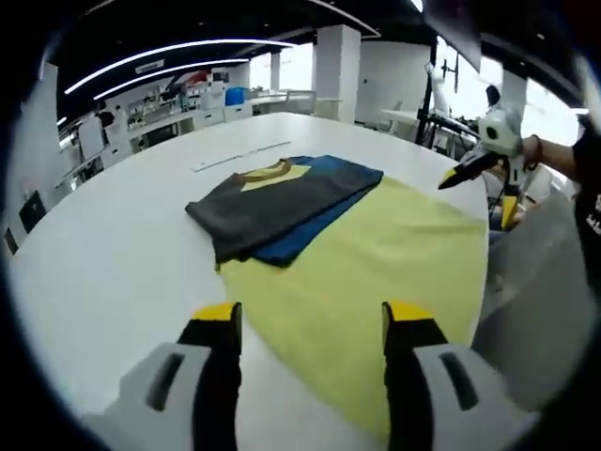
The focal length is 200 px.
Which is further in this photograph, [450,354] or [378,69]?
[378,69]

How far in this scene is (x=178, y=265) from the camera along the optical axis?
7.83 inches

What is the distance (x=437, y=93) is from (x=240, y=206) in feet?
3.009

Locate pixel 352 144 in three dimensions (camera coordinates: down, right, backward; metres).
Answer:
(-0.243, 0.134, -0.571)

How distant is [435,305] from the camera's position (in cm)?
16.1

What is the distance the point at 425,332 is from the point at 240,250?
0.197m

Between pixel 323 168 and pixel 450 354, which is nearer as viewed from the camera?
pixel 450 354

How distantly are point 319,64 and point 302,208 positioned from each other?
447.6 centimetres

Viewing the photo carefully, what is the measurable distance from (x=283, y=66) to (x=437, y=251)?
6420 mm

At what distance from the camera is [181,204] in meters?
0.300

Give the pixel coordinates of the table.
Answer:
[113, 254]

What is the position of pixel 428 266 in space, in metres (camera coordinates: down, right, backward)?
(0.052, 0.143, -0.203)

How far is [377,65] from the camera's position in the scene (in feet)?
10.968

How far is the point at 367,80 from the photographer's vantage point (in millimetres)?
3716

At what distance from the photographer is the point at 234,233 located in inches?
9.23

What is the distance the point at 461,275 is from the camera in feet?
0.616

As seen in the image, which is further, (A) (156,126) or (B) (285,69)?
(B) (285,69)

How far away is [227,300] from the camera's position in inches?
6.74
